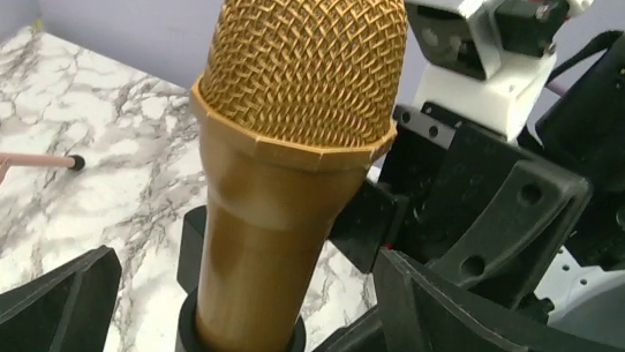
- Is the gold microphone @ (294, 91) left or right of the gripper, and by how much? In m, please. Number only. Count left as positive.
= -0.012
